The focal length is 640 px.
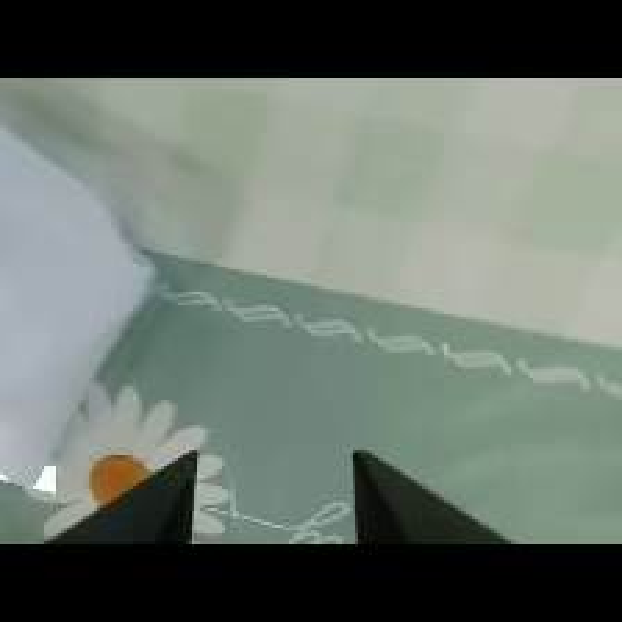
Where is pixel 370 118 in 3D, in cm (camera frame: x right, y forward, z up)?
(4.4, 27.6, 9.9)

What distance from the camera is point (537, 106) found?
0.262 m

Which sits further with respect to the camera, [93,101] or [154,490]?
[93,101]

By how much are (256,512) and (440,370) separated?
0.435ft

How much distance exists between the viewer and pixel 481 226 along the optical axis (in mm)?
281

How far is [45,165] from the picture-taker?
30.9 centimetres

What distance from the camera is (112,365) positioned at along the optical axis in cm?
34.8

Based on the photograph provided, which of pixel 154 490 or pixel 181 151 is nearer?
pixel 154 490

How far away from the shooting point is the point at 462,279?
291mm

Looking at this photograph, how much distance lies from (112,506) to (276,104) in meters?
0.201

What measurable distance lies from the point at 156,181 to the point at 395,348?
0.461 ft

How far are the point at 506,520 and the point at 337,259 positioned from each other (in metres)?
0.162

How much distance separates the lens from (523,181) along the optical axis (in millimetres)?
272

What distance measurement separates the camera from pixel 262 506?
0.358 meters

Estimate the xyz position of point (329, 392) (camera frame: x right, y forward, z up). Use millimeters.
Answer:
(30, 325, -24)

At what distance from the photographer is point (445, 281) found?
29.3 centimetres

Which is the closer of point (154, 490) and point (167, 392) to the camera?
point (154, 490)

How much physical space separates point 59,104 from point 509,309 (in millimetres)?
232

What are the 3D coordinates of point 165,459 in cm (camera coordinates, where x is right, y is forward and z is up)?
(-6.0, 36.2, -6.5)

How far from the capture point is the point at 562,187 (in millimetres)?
270

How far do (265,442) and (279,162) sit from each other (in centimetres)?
14.6
